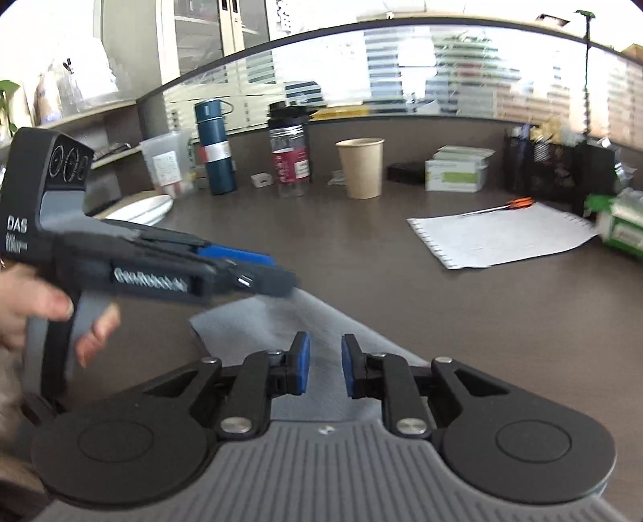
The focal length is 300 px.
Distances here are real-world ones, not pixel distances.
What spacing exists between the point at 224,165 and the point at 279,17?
2159 mm

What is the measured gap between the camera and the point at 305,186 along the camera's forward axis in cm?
55.1

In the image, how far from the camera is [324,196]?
530mm

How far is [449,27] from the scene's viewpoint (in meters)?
0.414

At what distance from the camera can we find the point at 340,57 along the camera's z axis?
0.536 metres

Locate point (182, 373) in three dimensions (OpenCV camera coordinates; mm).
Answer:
(-41, 30, 76)

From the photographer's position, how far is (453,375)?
0.248 ft

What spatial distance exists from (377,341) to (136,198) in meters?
0.978

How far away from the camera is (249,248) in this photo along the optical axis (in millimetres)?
375

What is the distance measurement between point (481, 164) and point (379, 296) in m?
0.372

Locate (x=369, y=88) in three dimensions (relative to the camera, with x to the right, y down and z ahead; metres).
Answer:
(0.099, -0.385, 0.555)

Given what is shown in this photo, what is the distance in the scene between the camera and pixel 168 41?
2.317 feet

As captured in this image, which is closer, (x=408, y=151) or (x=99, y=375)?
(x=99, y=375)

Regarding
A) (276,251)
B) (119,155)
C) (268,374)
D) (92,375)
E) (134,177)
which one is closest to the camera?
(268,374)

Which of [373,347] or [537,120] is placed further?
[537,120]

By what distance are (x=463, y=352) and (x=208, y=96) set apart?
0.863 metres

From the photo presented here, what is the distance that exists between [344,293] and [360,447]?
0.214 metres

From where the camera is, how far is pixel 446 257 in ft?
0.951

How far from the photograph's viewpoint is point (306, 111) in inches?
21.14

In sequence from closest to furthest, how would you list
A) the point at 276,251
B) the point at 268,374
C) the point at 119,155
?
the point at 268,374, the point at 276,251, the point at 119,155

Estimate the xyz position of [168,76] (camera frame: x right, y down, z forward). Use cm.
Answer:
(-52.8, -65.4, 76.4)

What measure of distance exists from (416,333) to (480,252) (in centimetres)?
14.7

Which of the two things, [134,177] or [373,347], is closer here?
[373,347]
